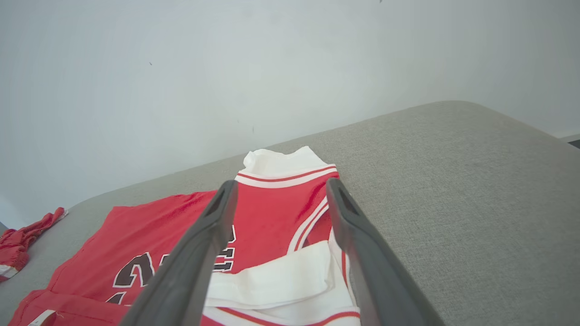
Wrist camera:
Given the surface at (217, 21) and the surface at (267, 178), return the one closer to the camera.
surface at (267, 178)
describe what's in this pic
Two blurry dark gripper fingers reach over a red and white garment with dark lettering on a grey surface, with more red fabric at the left edge and a pale wall behind.
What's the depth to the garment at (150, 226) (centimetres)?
32.8
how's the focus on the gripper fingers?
Soft and blurry
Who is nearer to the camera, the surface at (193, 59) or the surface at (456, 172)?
surface at (456, 172)
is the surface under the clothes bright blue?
No, the surface is grey.
